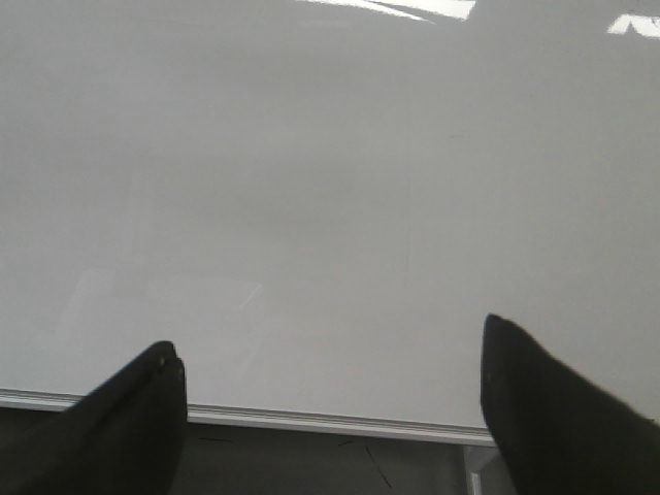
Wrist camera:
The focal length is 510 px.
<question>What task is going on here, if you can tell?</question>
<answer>Unclear, nothing is being gripped</answer>
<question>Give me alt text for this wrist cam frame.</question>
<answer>Two dark, blurry gripper fingers in front of a mostly bare, pale grey surface with a metal edge.</answer>
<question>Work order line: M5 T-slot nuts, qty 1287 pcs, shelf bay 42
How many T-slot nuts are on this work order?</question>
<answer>1287 pcs</answer>
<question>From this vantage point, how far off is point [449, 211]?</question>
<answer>36.5 cm</answer>
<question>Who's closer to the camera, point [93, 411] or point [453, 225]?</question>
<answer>point [93, 411]</answer>
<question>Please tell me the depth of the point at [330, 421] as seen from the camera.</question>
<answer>43.9 cm</answer>
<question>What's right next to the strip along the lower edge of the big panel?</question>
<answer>A darker grey area lies just below the strip.</answer>
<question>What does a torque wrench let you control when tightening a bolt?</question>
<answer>The tightening torque applied</answer>
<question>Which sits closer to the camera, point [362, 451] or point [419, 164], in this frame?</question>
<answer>point [419, 164]</answer>
